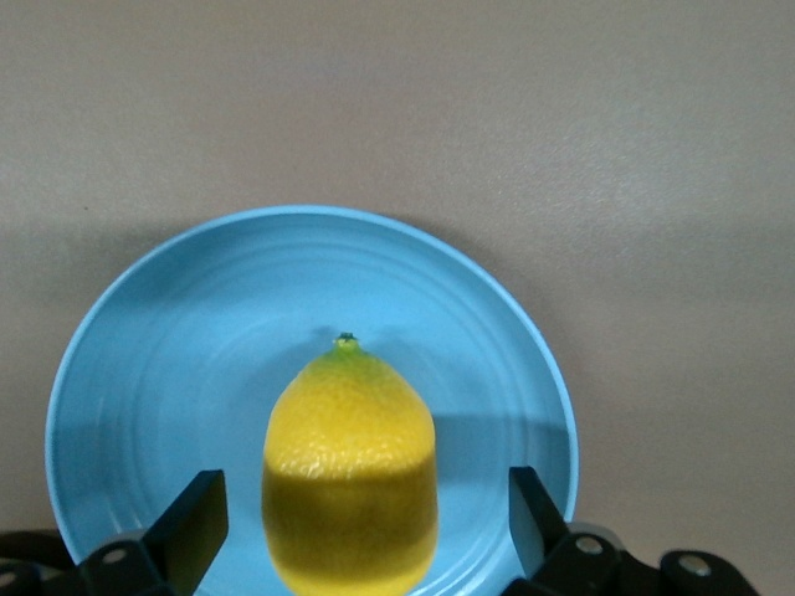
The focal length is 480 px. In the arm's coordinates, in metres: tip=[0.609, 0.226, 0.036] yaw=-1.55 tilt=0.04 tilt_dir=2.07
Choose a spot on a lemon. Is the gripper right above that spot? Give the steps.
Lemon: at (349, 466)
Where the gripper would land: (368, 474)
Error right in the picture ≈ -0.003 m
Error up in the picture ≈ 0.016 m
Picture right, in the arm's axes = (cos(yaw), sin(yaw)) = (cos(-1.55), sin(-1.55)) = (0.021, -1.000)
Picture up, in the arm's axes = (-sin(yaw), cos(yaw)) = (1.000, 0.021)
Move = error right · picture right + error up · picture up = -0.003 · (0.021, -1.000) + 0.016 · (1.000, 0.021) = (0.016, 0.003) m
Goal = tip + move = (0.609, 0.226) + (0.016, 0.003) = (0.625, 0.229) m
Length of the move = √(0.016² + 0.003²) = 0.016 m
Lined up (within 0.02 m)? 0.016 < 0.02, so yes
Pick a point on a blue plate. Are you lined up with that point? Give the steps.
Blue plate: at (148, 359)
Where the gripper would land: (368, 474)
Error right in the picture ≈ -0.084 m
Error up in the picture ≈ 0.037 m
Picture right, in the arm's axes = (cos(yaw), sin(yaw)) = (cos(-1.55), sin(-1.55)) = (0.021, -1.000)
Picture up, in the arm's axes = (-sin(yaw), cos(yaw)) = (1.000, 0.021)
Move = error right · picture right + error up · picture up = -0.084 · (0.021, -1.000) + 0.037 · (1.000, 0.021) = (0.035, 0.085) m
Goal = tip + move = (0.609, 0.226) + (0.035, 0.085) = (0.644, 0.311) m
Length of the move = √(0.035² + 0.085²) = 0.092 m
Lined up (within 0.02 m)? 0.092 ≥ 0.02, so no
